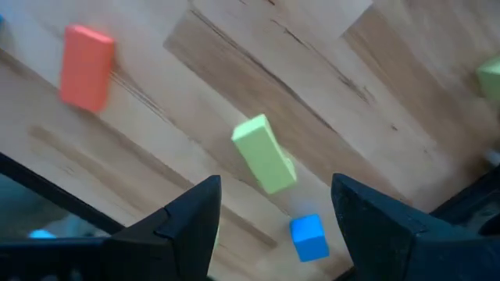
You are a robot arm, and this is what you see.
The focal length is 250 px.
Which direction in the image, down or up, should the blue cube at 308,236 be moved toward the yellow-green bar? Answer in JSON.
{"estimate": "up"}
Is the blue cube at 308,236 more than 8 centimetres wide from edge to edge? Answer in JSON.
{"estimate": false}
